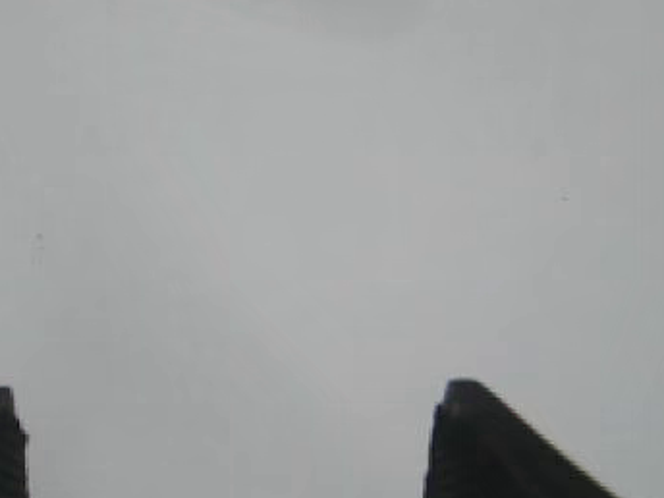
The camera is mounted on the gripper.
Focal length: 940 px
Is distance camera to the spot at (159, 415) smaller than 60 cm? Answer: Yes
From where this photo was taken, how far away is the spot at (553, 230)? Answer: The camera is 45.3 cm from the spot at (553, 230).
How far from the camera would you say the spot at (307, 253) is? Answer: 42.3 cm or so.
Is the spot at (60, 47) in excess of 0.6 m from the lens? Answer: No
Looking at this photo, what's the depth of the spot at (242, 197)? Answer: It's 41.7 cm away.
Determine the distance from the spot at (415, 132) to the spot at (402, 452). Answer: Straight line: 14.4 cm.
